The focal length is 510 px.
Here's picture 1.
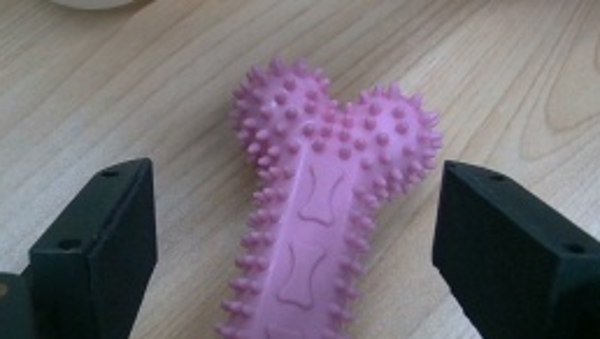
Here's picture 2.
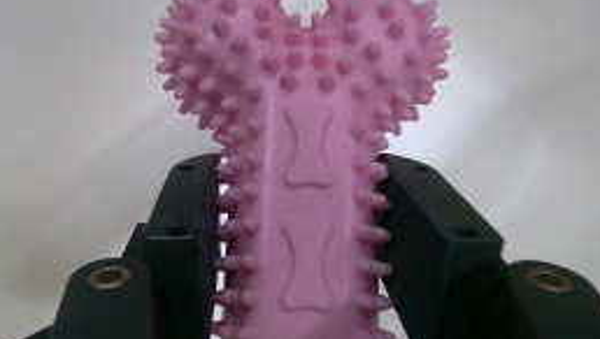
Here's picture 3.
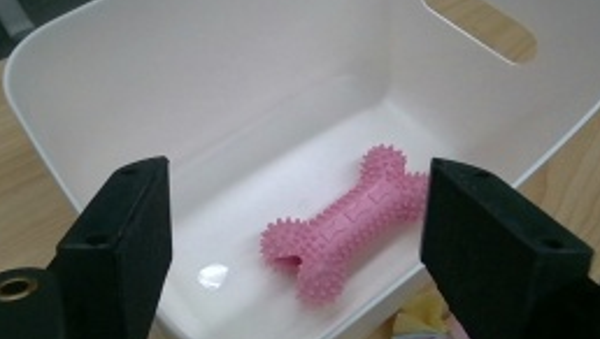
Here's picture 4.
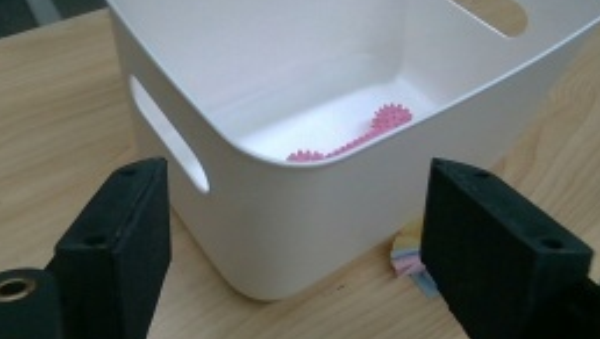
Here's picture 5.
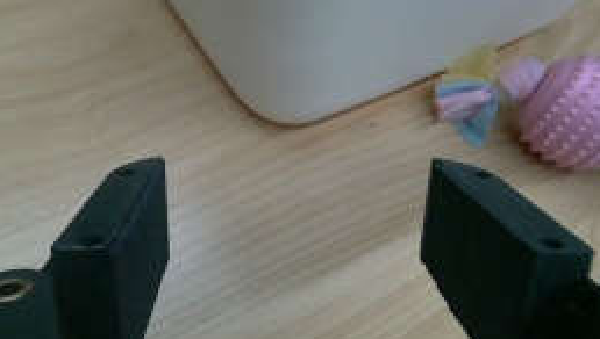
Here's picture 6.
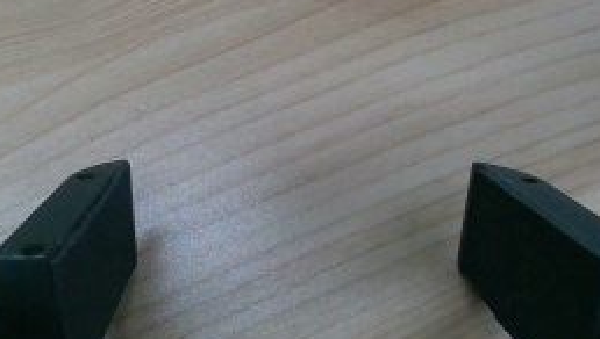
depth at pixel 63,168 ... 4.4 in
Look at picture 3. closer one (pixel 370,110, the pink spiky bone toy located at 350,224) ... the pink spiky bone toy located at 350,224
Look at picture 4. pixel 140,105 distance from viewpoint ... 11.3 in
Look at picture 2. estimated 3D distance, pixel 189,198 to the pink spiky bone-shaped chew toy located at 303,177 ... 0.8 in
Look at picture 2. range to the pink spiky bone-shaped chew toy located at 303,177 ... 3.3 in
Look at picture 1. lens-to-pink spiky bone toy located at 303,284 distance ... 4.6 in
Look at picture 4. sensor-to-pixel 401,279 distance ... 13.4 in
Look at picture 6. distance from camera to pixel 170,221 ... 4.2 in
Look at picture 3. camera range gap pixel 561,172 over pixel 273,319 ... 3.6 in
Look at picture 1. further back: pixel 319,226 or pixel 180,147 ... pixel 180,147
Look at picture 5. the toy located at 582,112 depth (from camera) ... 9.8 in
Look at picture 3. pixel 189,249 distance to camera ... 12.4 in
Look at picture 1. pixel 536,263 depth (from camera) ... 3.0 in
